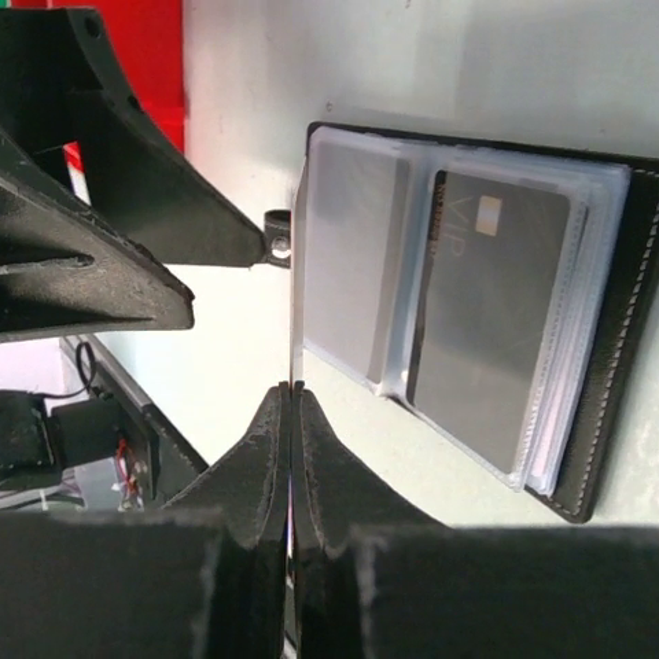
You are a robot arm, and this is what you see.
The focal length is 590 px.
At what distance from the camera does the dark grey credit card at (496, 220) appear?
~6.8 inches
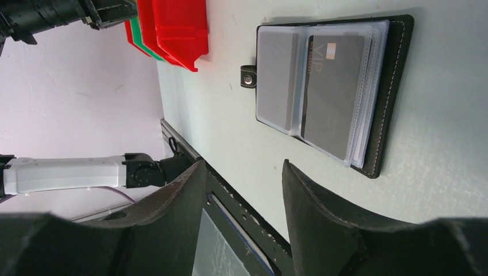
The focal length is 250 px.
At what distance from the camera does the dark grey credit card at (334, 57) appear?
~6.8 inches
